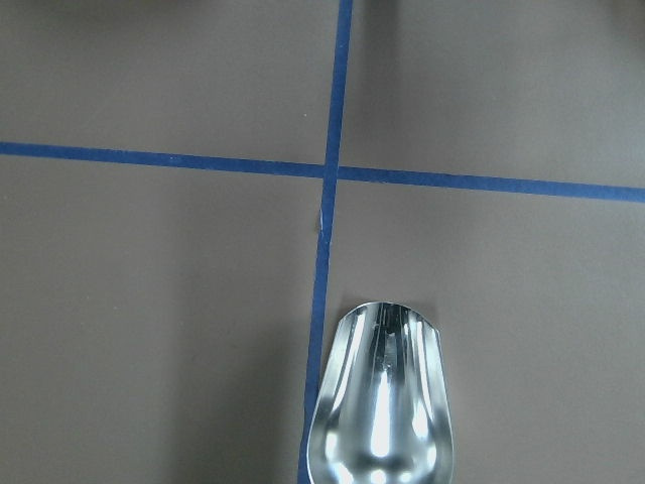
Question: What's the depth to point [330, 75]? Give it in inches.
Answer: 13.7 inches

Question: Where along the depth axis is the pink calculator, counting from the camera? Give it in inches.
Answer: not in the image

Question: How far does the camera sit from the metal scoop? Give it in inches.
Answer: 12.8 inches

